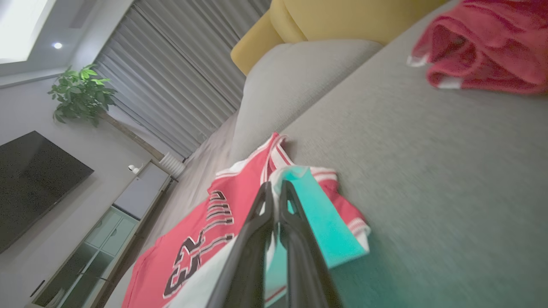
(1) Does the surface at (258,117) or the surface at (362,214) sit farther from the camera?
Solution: surface at (258,117)
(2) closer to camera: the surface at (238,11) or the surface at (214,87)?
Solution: surface at (238,11)
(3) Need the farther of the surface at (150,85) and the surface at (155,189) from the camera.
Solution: surface at (150,85)
